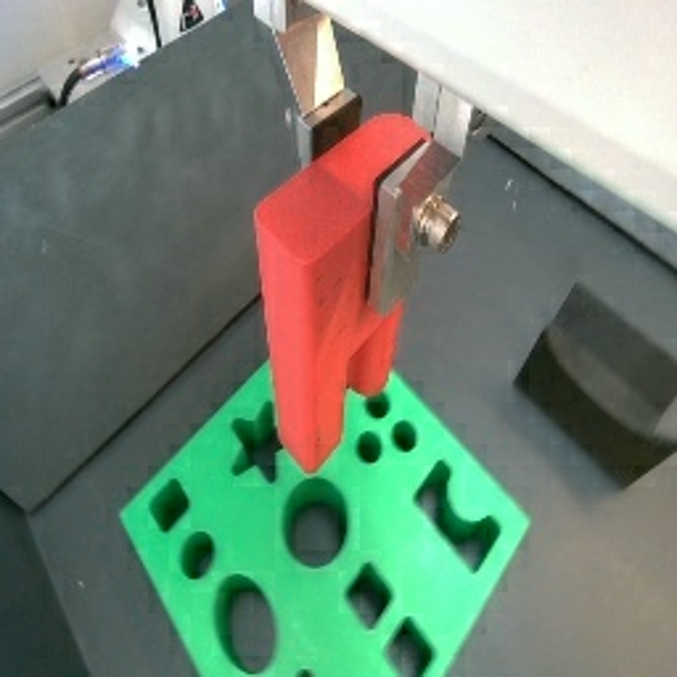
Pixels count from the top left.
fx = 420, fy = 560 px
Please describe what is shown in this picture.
A metal gripper holds a red block with two prongs above a green board containing holes of various shapes, with a dark block lying on the grey surface to the right.
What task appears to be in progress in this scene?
Inserting a shaped peg into a board.
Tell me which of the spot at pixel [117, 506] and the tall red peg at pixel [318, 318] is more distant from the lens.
the spot at pixel [117, 506]
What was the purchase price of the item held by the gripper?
The photo cannot show that.
